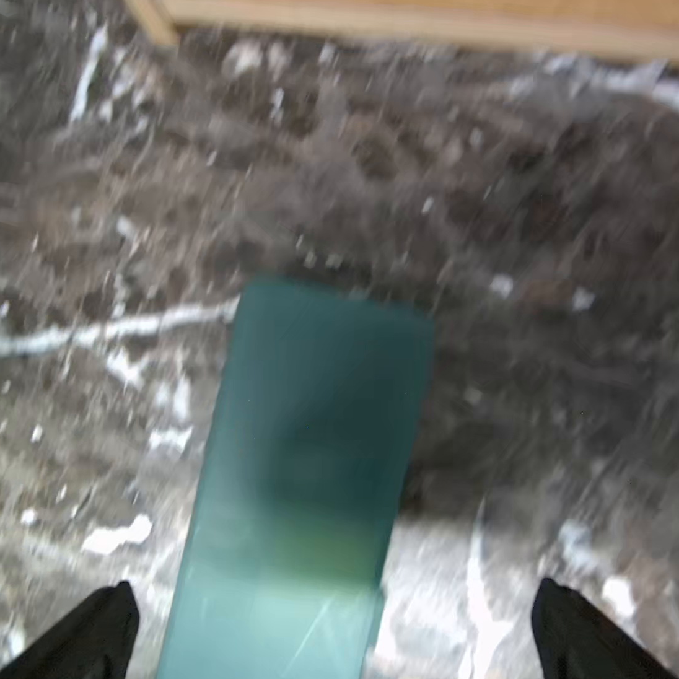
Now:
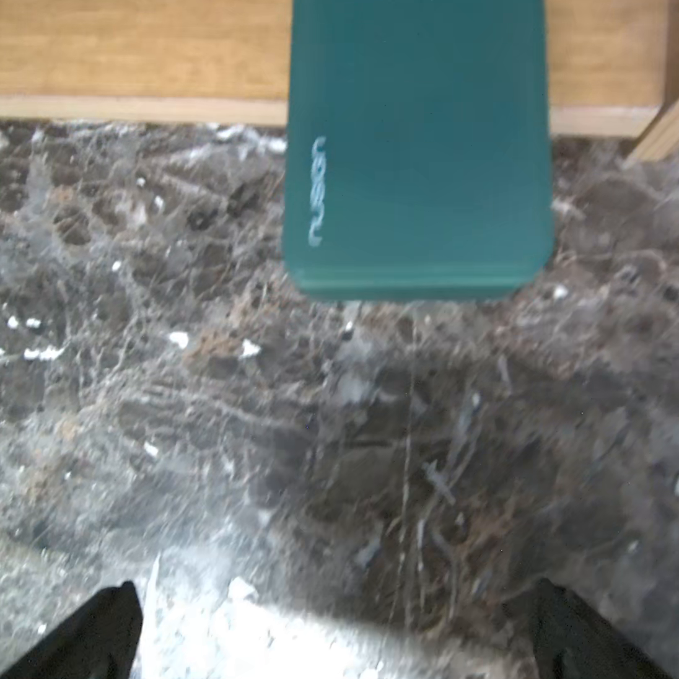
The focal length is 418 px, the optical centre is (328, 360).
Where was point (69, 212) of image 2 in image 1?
[369, 144]
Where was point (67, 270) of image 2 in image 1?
[371, 207]
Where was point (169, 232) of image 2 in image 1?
[488, 171]
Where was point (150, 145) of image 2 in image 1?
[463, 73]
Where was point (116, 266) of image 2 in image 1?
[427, 206]
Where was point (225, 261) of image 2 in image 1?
[554, 206]
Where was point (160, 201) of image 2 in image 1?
[477, 137]
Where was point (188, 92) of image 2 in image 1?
[565, 19]
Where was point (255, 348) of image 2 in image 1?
[588, 300]
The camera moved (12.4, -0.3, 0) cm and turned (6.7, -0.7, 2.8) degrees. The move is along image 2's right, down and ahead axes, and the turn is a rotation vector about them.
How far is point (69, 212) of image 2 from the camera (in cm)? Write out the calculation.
In image 1: (369, 144)
Lens distortion: small, but non-square pixels can throw off triangulation
Depth by eye ~ 17.5 cm
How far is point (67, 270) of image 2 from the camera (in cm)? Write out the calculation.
In image 1: (371, 207)
Lens distortion: small, but non-square pixels can throw off triangulation
Depth by eye ~ 17.2 cm
